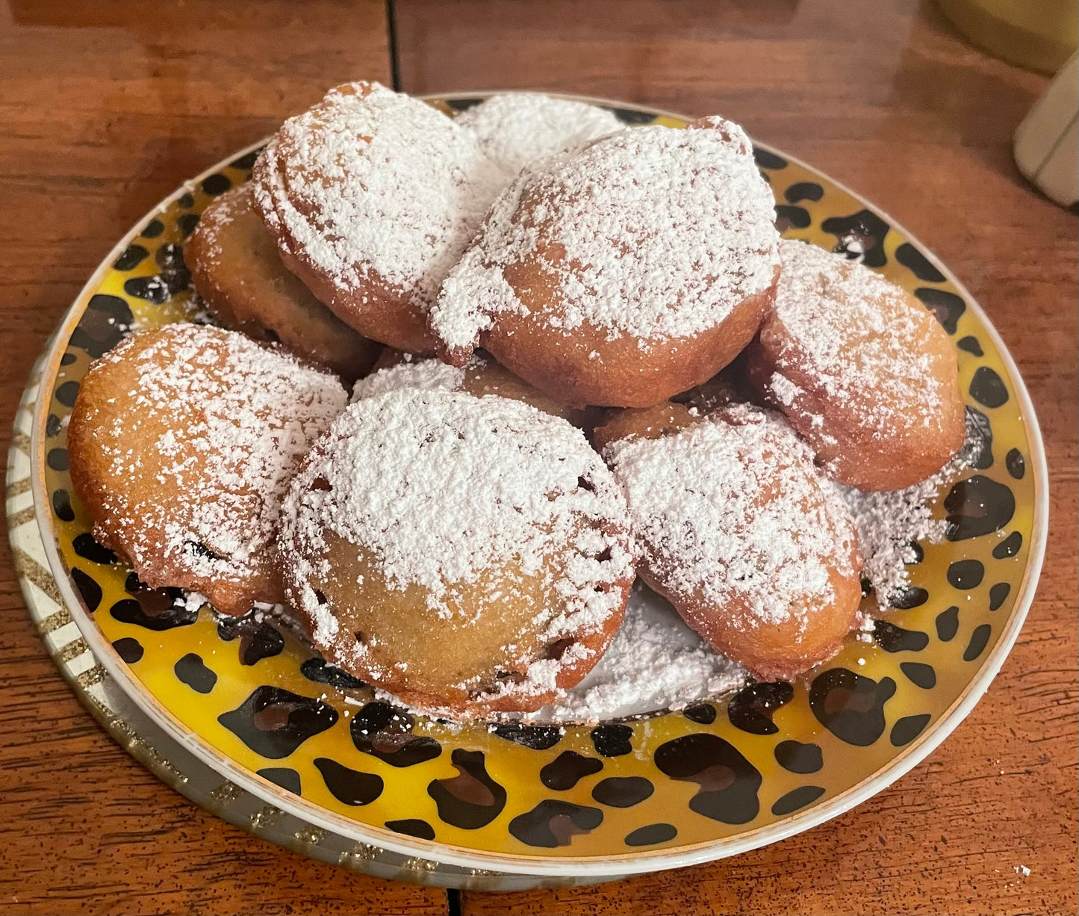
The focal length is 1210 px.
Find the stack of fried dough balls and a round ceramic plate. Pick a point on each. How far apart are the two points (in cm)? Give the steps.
Stack of fried dough balls: at (516, 401), depth ≈ 27.0 cm
Round ceramic plate: at (507, 767), depth ≈ 24.9 cm
Difference in the image plane ≈ 7.6 cm
Depth difference = 27.0 − 24.9 = 2.1 cm
Total distance = √(difference in the image plane² + depth difference²) = √(7.6² + 2.1²) = 7.9 cm
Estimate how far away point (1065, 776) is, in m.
0.28
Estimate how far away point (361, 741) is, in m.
0.25
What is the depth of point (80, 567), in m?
0.26
